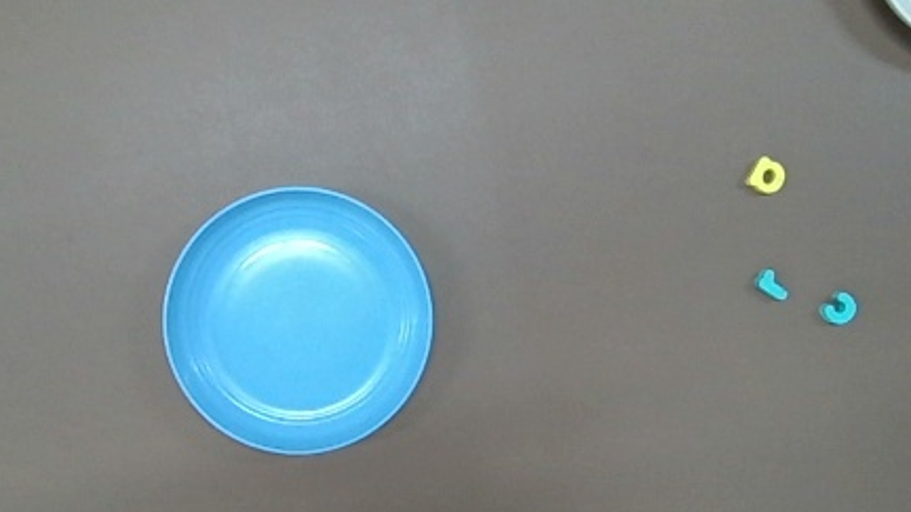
depth from camera for the blue plate
a. 279.3 cm b. 168.8 cm c. 61.7 cm d. 102.0 cm
-> c
I'm about to grab the blue plate. How wide is it?
a. 19.7 cm b. 29.3 cm c. 13.3 cm
-> a
